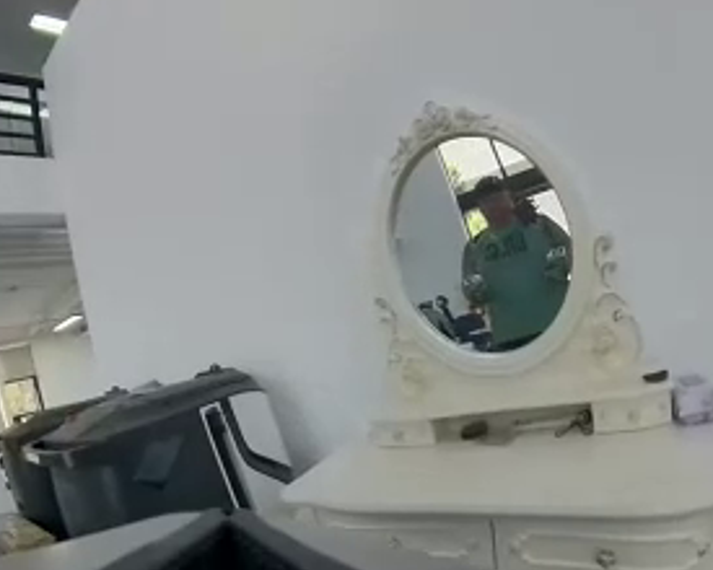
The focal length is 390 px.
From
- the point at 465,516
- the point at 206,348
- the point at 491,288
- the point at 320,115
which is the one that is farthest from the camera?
the point at 206,348

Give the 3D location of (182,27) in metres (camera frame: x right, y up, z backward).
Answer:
(-0.712, 1.220, -1.527)

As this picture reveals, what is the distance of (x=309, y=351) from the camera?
52.24 inches

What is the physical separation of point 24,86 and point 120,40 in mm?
1493

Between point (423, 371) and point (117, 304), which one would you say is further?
point (117, 304)

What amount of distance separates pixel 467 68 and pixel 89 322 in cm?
243.0

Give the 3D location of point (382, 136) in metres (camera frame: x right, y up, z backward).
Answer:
(0.088, 0.434, -1.158)

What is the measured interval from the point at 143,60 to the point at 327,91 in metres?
1.18

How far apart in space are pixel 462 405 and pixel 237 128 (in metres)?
1.22

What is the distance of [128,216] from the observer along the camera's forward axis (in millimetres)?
1801

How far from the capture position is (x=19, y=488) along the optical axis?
3.432 ft

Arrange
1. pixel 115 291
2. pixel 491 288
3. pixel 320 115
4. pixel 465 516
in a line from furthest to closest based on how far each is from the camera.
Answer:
pixel 115 291, pixel 320 115, pixel 491 288, pixel 465 516

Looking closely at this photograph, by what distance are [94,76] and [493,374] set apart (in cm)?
261.5

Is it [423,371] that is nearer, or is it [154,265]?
[423,371]

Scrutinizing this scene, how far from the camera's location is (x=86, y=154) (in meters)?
2.01

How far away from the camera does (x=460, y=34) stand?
1.03m

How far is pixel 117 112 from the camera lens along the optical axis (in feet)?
5.92

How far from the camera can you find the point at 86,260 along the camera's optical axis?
2072 millimetres

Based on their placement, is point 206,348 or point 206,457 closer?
point 206,457

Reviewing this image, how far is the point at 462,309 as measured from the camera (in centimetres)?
112.5

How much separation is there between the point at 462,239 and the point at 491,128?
0.30 metres

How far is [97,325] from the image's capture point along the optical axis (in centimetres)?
205.7

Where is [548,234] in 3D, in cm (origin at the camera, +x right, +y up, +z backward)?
(48.7, 12.9, -101.5)
